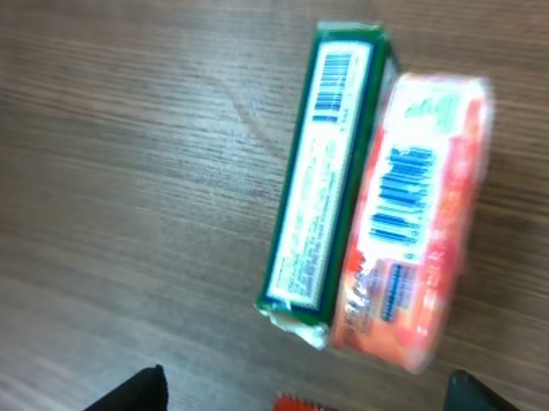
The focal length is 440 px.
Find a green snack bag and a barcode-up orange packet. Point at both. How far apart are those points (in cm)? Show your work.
Green snack bag: at (352, 74), depth ≈ 13.4 cm
Barcode-up orange packet: at (426, 164), depth ≈ 10.7 cm
Offset in the image plane ≈ 3.5 cm
Depth offset = 13.4 − 10.7 = 2.7 cm
Total distance = √(offset in the image plane² + depth offset²) = √(3.5² + 2.7²) = 4.4 cm
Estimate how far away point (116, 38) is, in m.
0.210
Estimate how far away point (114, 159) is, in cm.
20.5
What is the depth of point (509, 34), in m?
0.154
